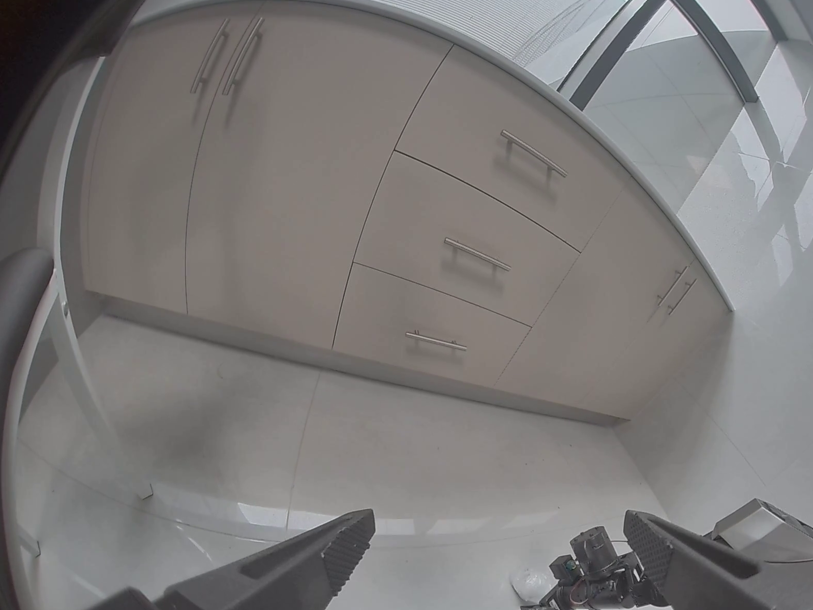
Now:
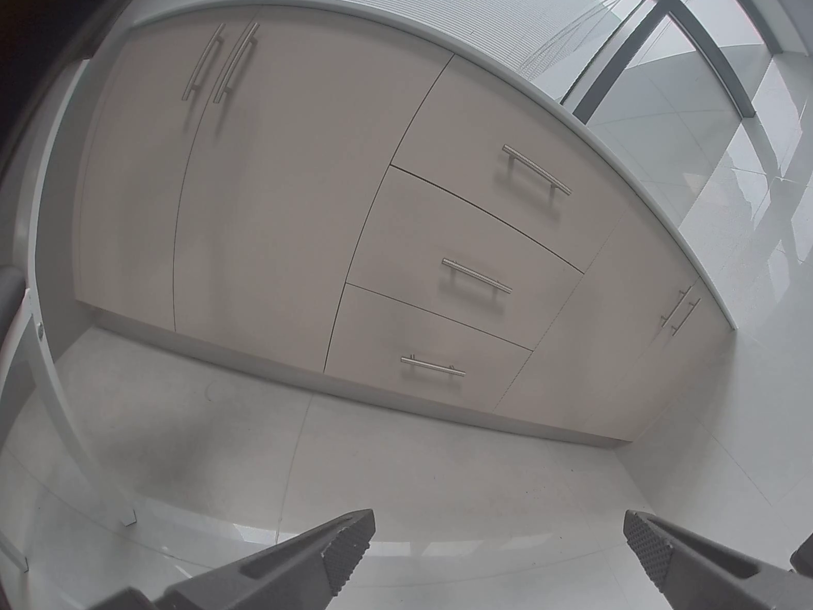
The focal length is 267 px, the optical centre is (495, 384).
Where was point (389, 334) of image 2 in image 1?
[394, 311]
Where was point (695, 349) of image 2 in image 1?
[692, 329]
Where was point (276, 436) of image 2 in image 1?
[288, 410]
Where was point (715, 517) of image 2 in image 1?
[710, 494]
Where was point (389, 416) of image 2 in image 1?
[394, 391]
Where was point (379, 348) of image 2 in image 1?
[385, 325]
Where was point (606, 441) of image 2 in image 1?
[604, 419]
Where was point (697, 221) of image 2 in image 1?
[698, 203]
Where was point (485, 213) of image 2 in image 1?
[485, 195]
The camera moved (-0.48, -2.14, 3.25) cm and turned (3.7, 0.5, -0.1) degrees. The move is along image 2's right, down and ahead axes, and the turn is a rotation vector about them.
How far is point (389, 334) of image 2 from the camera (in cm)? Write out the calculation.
Match in image 1: (394, 311)
Lens distortion: small
With the camera's turn undone = (394, 311) rotated by (-3.7, -0.5, 0.1) degrees = (393, 329)
Disparity in y = 329 − 334 = -5 px, too small to triangulate
Estimated depth ≈ 53.2 cm
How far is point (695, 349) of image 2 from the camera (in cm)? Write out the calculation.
Match in image 1: (692, 329)
Lens distortion: too large to triangulate
Estimated depth ≈ 87.0 cm
